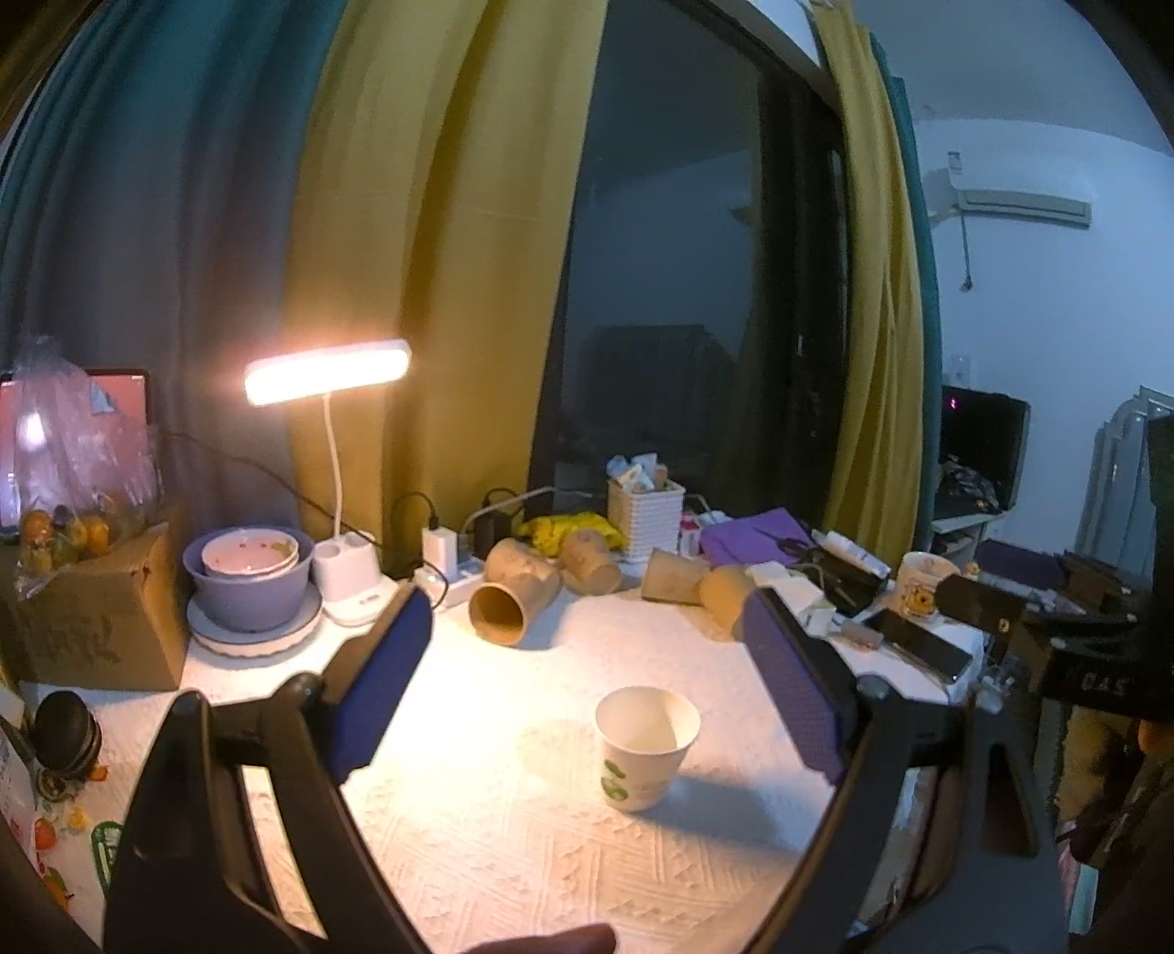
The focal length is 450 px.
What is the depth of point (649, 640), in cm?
48.6
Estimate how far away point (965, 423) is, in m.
1.34
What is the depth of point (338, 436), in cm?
45.6
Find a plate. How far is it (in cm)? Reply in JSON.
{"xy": [213, 637], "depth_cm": 31.7}
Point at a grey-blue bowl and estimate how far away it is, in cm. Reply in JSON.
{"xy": [263, 604], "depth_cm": 35.1}
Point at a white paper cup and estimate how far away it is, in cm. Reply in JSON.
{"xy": [646, 726], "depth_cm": 29.3}
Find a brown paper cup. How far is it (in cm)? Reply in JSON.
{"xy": [674, 577], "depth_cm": 54.9}
